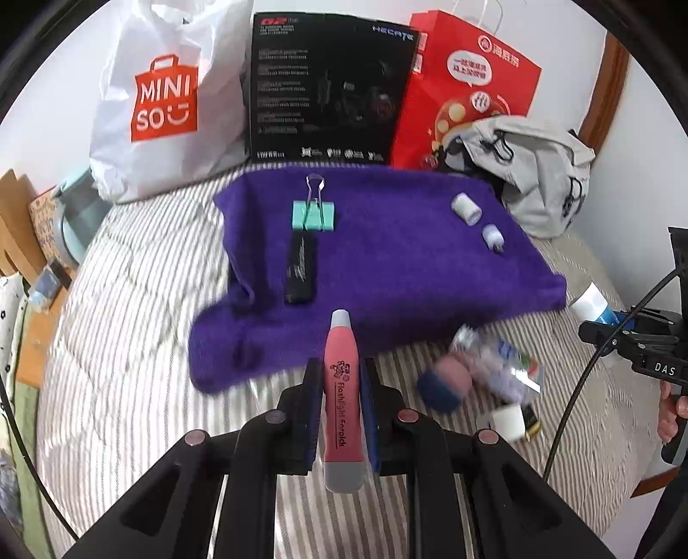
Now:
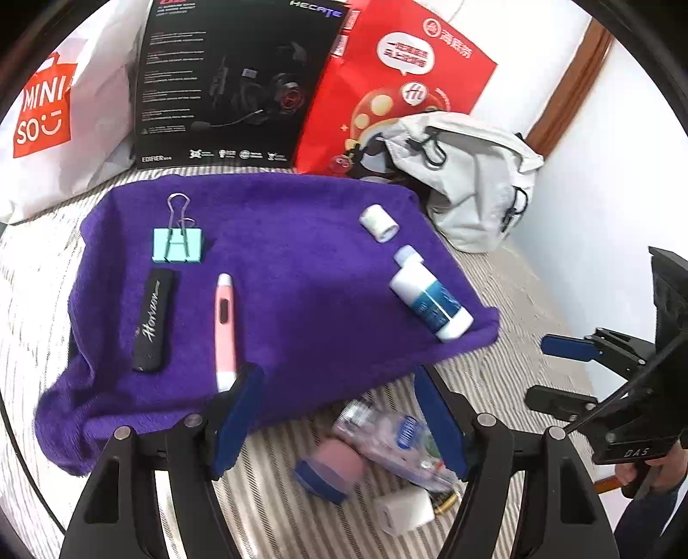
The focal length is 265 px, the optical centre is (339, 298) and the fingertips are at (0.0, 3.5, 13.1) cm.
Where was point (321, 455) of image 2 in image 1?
[442, 366]
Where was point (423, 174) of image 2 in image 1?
[497, 169]
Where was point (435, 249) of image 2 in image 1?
[512, 228]
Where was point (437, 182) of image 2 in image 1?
[508, 175]
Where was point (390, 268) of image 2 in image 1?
[478, 241]
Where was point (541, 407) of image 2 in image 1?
[591, 339]
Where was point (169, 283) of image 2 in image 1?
[312, 240]
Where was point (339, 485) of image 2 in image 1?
[456, 392]
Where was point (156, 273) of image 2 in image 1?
[298, 234]
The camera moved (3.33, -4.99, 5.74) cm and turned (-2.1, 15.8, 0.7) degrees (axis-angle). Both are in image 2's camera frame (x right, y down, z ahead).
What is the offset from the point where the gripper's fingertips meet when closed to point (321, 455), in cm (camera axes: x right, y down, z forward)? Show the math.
Same point in image 1: (442, 366)
Lens distortion: too large to triangulate
Depth by eye ≈ 13.4 cm
Right of the camera ≈ -1.1 cm
Down from the camera ≈ 9.1 cm
Offset = (right, down, depth) − fingertips = (-1.1, 9.1, 13.4) − (0.0, 3.5, 13.1) = (-1.1, 5.6, 0.3) cm
Between the fingers? no
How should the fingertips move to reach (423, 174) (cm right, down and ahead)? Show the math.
Same point in image 1: (497, 169)
Lens distortion: too large to triangulate
Depth by eye ≈ 26.7 cm
Right of the camera ≈ 9.6 cm
Down from the camera ≈ -14.1 cm
Offset = (right, down, depth) − fingertips = (9.6, -14.1, 26.7) − (0.0, 3.5, 13.1) = (9.6, -17.6, 13.6) cm
Between the fingers? no
